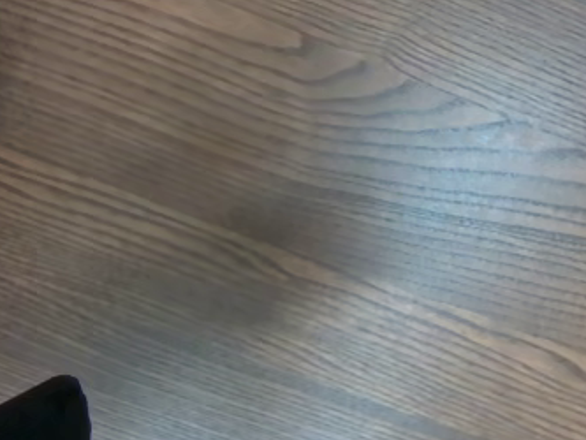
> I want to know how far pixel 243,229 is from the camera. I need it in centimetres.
34.8 cm
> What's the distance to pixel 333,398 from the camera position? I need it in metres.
0.354 m
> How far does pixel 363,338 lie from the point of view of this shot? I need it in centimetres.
34.9 cm
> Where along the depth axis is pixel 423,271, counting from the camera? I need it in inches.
13.5 in
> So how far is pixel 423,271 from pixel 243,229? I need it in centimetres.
11.1 cm
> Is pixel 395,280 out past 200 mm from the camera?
Yes
